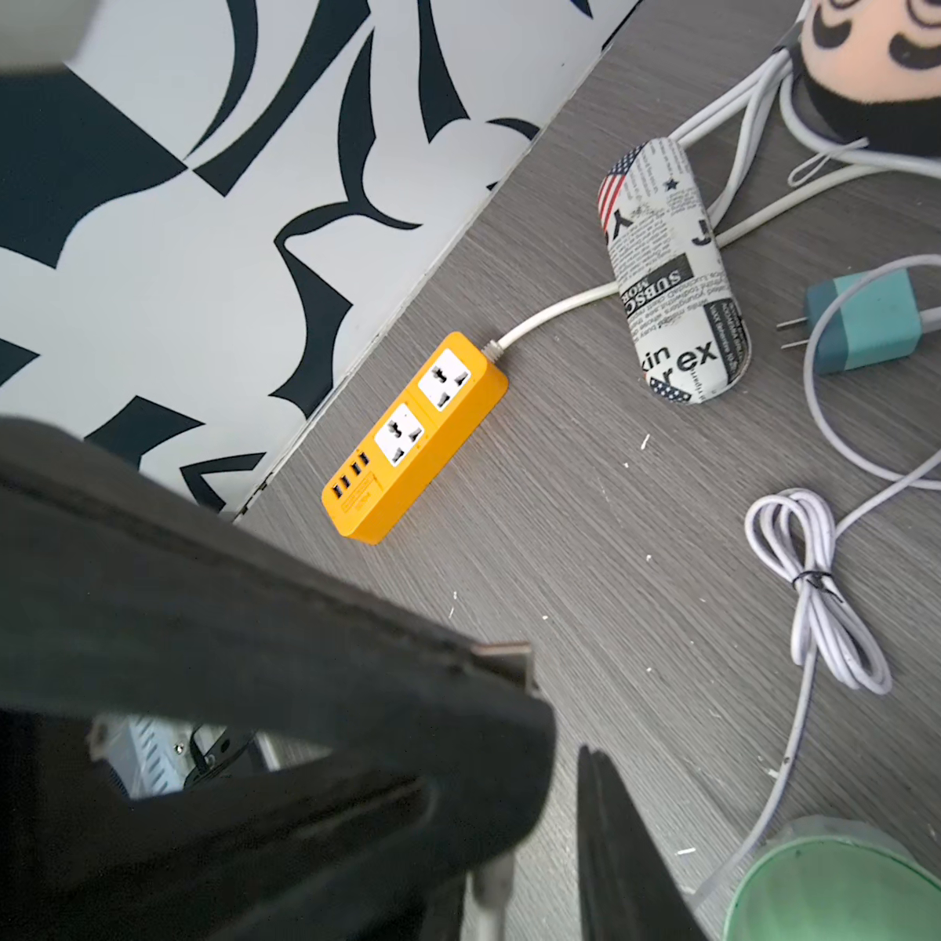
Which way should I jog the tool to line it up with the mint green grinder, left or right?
Right.

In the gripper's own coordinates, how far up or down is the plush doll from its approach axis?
13.6 cm up.

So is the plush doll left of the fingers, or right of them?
Right.

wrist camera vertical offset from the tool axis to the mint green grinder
9.3 cm down.

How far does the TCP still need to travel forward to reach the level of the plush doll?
About 23.5 cm.

